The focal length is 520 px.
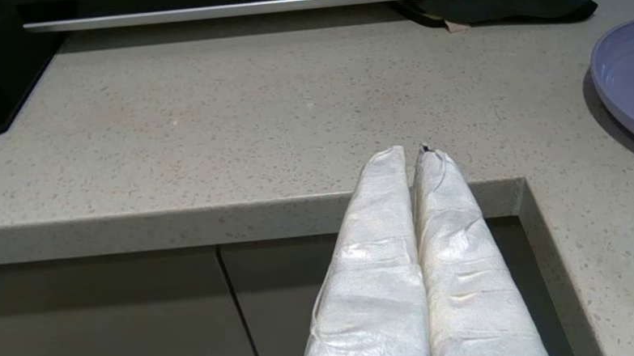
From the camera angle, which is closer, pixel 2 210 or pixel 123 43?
pixel 2 210

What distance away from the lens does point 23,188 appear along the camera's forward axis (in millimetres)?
385

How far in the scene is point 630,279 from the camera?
28.1cm

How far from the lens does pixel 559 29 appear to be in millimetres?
479

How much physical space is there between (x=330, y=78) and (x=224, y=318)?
0.777ft

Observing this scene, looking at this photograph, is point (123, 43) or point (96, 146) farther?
point (123, 43)

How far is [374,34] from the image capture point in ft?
1.643

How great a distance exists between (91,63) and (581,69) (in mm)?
444

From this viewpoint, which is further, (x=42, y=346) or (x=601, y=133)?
(x=42, y=346)

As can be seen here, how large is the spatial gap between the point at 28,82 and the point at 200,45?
15.3 centimetres

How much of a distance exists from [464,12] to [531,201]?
0.230 m

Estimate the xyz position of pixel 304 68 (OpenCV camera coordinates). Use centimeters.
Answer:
(-1.1, -9.7, 46.8)

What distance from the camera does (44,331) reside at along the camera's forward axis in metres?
0.467

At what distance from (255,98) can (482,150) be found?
0.190 metres

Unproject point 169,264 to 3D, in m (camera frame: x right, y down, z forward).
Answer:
(-0.116, 0.069, 0.419)

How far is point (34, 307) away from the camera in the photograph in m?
0.444

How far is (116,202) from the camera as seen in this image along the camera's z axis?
0.365 meters

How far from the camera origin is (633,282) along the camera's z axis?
0.916 feet

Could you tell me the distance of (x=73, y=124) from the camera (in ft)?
1.433

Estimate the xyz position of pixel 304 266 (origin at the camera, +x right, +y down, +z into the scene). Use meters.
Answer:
(-0.009, 0.073, 0.428)

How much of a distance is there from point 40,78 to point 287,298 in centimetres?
30.0
